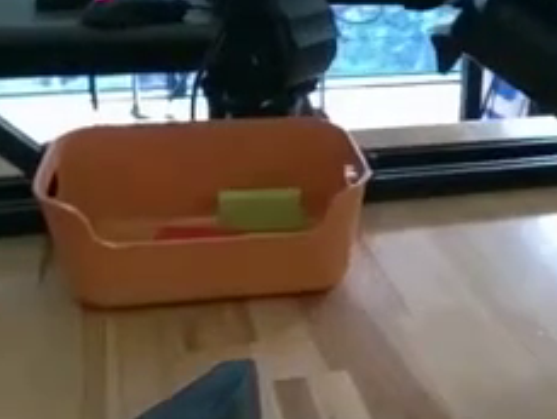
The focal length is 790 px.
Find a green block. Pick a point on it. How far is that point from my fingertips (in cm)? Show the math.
Where the fingertips would meet: pixel (458, 390), depth ≈ 10.9 cm
Green block: pixel (260, 209), depth ≈ 59.4 cm
Ahead = object depth − fingertip depth = 59.4 − 10.9 = 48.5 cm
Right of the fingertips ≈ -10.2 cm
Down from the fingertips ≈ -5.4 cm
Total distance = √(ahead² + right² + down²) = √(48.5² + (-10.2)² + (-5.4)²) = 49.9 cm
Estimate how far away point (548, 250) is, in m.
0.599
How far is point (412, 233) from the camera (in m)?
0.615
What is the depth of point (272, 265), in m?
0.501
